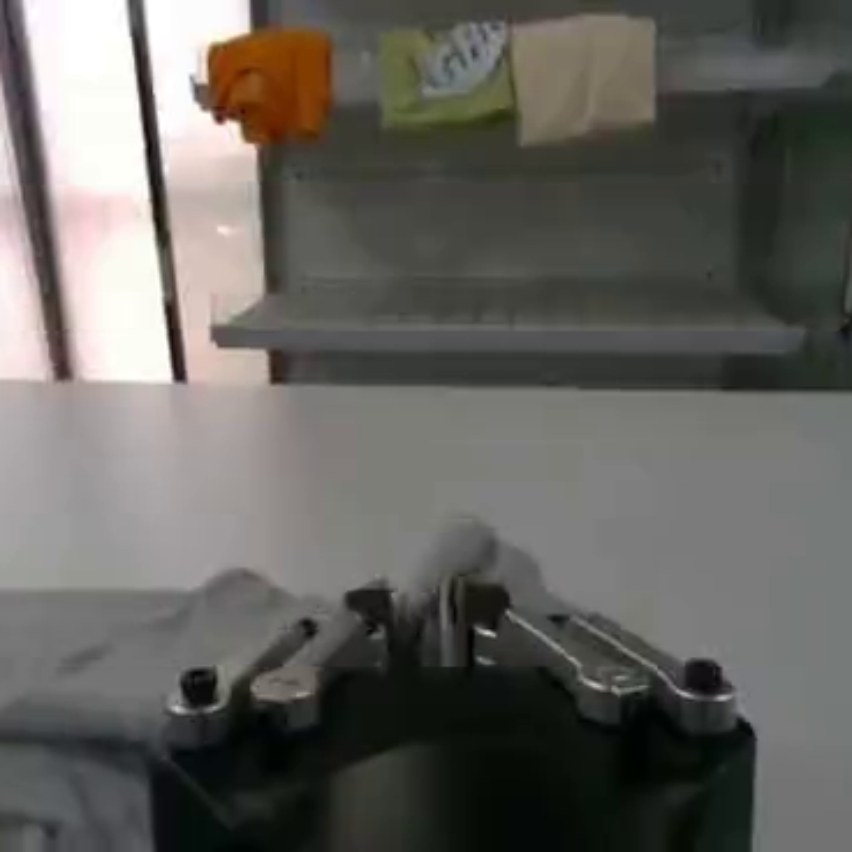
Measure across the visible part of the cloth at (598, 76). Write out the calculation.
Physical size ≈ 18.8 cm
Opposite edges: (514, 84), (655, 71)
Size in pixels = √((655 - 514)² + (84 - 71)²) = 142 px
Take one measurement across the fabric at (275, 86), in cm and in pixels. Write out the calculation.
Physical size ≈ 18.0 cm
Opposite edges: (211, 86), (329, 86)
Size in pixels = 329 - 211 = 118 px
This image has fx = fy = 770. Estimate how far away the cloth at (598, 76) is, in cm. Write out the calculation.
Depth = focal length × physical size / size in pixels = 770 × 18.8 / 142 = 101.9 cm
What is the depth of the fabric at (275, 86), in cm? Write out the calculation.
Depth = focal length × physical size / size in pixels = 770 × 18.0 / 118 = 117.5 cm
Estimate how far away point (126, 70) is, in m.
1.728
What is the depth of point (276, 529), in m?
0.419
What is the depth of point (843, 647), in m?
0.306
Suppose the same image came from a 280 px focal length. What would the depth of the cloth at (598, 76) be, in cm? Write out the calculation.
Depth = focal length × physical size / size in pixels = 280 × 18.8 / 142 = 37.1 cm
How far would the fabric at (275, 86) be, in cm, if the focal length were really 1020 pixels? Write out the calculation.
Depth = focal length × physical size / size in pixels = 1020 × 18.0 / 118 = 155.6 cm
